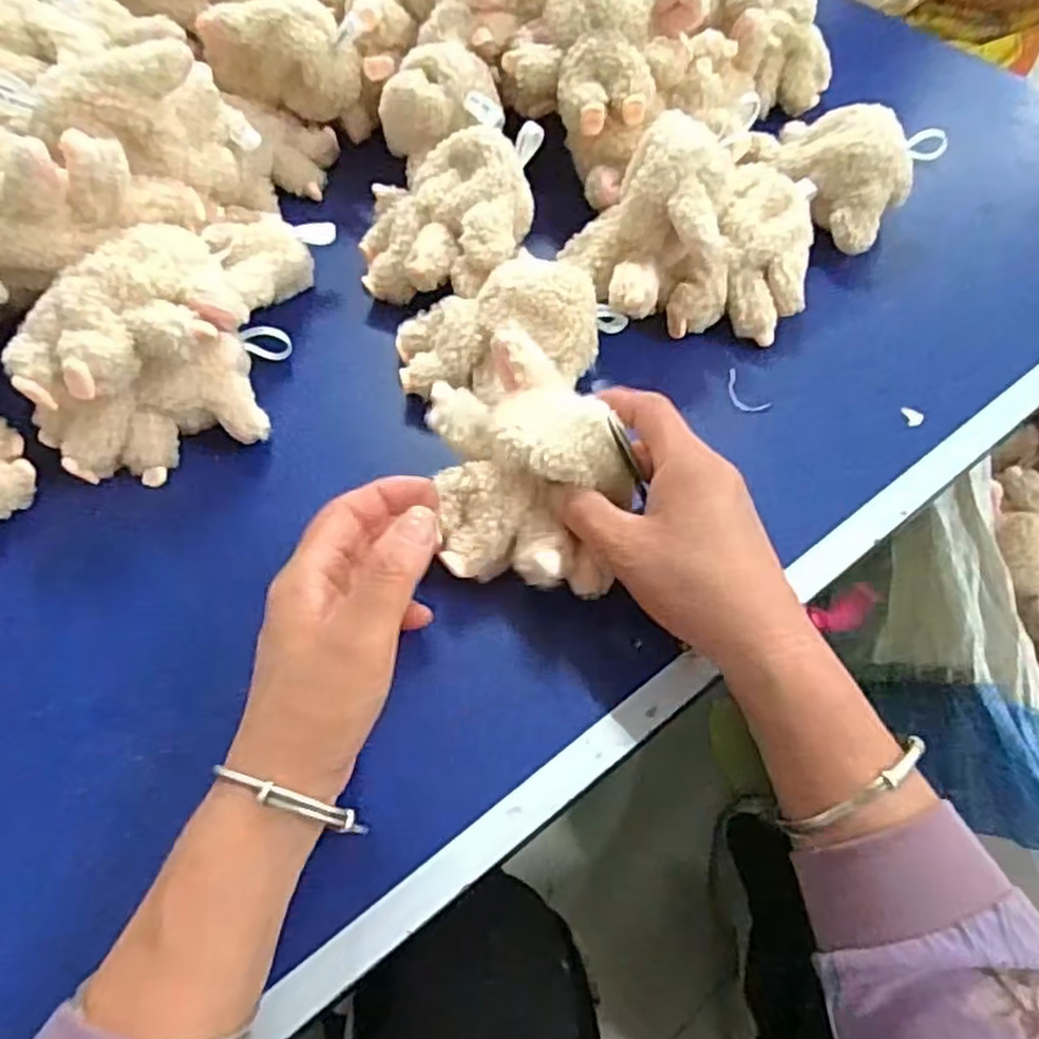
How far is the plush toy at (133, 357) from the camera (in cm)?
41.9
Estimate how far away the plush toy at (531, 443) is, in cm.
37.9
